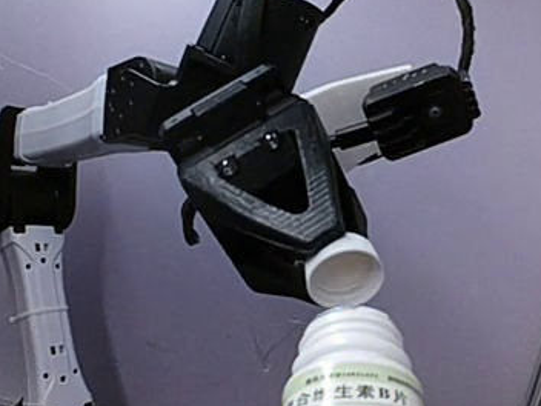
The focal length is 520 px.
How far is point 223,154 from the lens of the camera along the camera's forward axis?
22.1 cm

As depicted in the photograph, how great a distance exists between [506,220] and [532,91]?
0.710ft

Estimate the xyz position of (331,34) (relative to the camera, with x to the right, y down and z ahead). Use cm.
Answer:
(8.0, -23.0, 68.6)

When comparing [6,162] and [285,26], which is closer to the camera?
[285,26]

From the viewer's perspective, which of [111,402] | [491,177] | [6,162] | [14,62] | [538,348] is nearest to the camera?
[6,162]

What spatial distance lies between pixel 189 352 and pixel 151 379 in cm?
7.1

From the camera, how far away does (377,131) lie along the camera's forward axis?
0.811 feet

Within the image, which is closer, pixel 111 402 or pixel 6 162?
pixel 6 162

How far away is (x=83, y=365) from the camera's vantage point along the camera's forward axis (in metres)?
0.70

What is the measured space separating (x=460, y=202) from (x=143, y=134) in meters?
0.56

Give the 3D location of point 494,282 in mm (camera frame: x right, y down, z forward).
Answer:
(362, 133, 792)

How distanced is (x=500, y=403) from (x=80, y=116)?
0.83m

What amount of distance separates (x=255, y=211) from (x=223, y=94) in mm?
74

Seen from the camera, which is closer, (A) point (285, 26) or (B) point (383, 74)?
(B) point (383, 74)

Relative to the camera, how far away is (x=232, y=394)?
74.4 cm

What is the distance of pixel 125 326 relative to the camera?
27.67 inches

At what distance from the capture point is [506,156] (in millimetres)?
761

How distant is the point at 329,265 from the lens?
0.556 feet

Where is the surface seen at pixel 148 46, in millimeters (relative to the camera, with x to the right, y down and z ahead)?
(-163, -200, 650)

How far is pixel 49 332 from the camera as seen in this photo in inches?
19.05

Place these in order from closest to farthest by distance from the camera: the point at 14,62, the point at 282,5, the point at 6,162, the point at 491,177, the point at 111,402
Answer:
the point at 282,5
the point at 6,162
the point at 14,62
the point at 111,402
the point at 491,177

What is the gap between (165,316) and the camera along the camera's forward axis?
0.71 meters

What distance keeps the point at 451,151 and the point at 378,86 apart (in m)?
0.54
